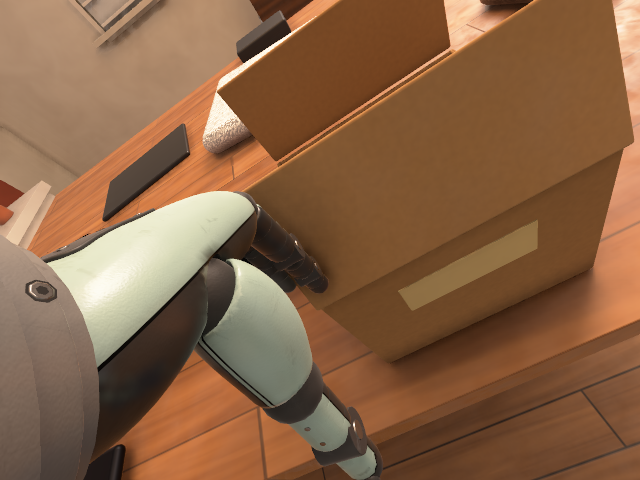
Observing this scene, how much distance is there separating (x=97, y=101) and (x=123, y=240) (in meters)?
3.906

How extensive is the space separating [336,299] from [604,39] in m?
0.205

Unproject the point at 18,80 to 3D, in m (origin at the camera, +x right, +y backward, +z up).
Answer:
(-2.651, -2.837, 1.402)

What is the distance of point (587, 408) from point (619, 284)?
0.742 metres

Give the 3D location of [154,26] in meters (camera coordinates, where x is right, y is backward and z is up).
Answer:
(-1.440, -2.808, 1.858)

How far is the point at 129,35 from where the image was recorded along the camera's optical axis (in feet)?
9.215

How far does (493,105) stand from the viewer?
175 mm

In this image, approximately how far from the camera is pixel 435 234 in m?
0.208

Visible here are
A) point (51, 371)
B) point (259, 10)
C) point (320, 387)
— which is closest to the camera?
point (51, 371)

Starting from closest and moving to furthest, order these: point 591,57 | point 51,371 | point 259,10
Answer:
1. point 51,371
2. point 591,57
3. point 259,10

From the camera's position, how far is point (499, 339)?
1.020 ft

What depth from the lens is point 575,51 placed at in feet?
0.542

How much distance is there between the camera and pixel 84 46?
2786 mm

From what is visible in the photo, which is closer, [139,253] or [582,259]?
[139,253]

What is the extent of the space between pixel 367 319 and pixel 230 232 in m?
0.191

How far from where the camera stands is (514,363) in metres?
0.295

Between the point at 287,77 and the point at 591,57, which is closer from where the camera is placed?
the point at 591,57

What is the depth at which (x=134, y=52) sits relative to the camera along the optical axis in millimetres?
2900

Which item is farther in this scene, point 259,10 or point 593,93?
point 259,10

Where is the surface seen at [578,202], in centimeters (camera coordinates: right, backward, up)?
(18.0, -22.5, 2.6)

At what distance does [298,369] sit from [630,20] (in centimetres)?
64.9

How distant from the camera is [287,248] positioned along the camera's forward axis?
6.51 inches

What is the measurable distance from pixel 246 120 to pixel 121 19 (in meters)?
3.261
